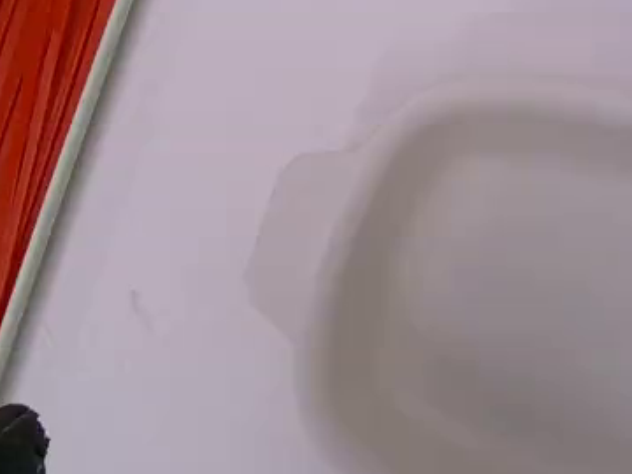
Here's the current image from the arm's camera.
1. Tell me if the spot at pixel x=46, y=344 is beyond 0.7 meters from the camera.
No.
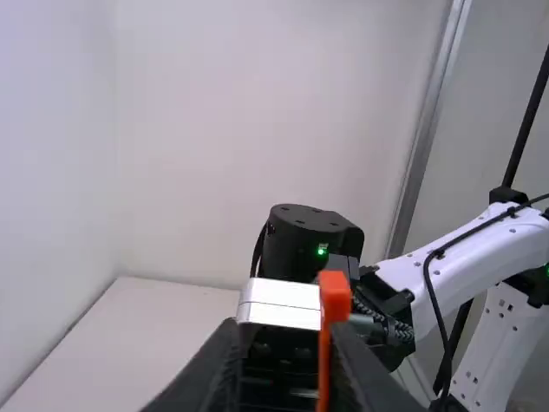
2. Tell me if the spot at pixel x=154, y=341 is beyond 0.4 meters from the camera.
Yes.
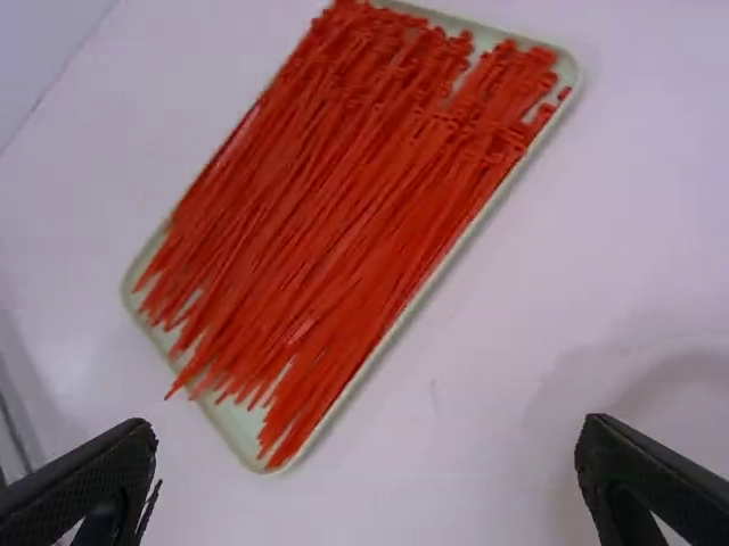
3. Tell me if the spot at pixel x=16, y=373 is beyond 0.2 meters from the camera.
Yes.
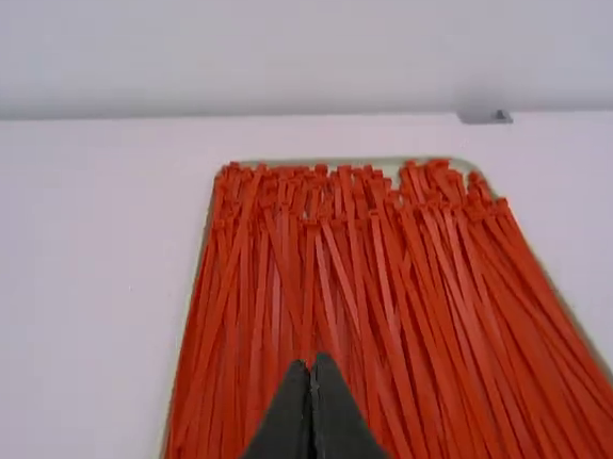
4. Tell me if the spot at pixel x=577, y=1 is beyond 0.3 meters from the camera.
Yes.
